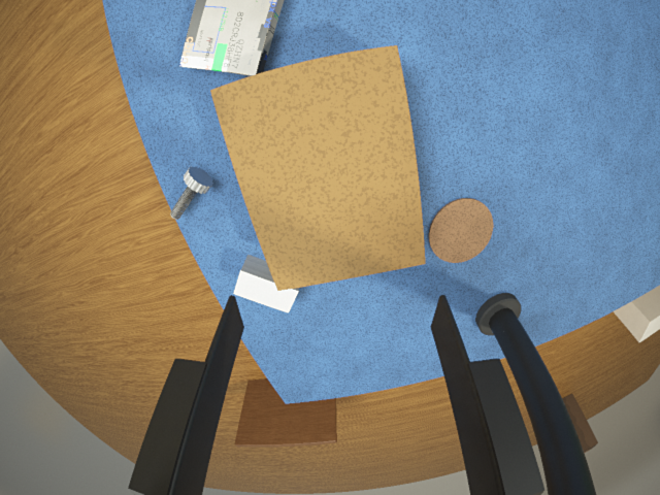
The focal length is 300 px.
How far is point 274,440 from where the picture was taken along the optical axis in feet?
4.458

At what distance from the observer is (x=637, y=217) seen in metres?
0.380

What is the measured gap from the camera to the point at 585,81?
0.277 metres

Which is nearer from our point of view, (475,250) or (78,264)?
(475,250)

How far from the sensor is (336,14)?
10.47 inches

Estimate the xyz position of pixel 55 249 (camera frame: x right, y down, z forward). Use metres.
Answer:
(-1.718, 0.010, 1.299)

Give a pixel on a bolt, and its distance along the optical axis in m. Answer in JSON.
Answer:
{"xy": [195, 184], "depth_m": 0.327}

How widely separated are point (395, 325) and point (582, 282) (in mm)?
413

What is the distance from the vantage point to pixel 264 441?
1.362 meters

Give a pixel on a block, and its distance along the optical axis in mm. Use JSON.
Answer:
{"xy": [262, 286], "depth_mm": 393}

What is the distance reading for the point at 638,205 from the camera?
36.8cm

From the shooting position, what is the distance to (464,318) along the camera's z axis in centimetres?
48.6

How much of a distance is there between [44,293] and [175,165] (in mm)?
2288

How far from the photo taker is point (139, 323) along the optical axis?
1562 millimetres

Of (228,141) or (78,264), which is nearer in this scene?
(228,141)

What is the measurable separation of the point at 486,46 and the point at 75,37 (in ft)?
5.279

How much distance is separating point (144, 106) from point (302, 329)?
1.384ft

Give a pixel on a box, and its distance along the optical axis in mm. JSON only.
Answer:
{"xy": [327, 166], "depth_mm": 274}

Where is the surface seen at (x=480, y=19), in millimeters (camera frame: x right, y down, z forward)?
(184, -281, 257)

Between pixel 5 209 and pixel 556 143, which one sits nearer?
pixel 556 143

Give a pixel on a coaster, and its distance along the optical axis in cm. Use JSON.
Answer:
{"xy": [460, 230], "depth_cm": 39.6}
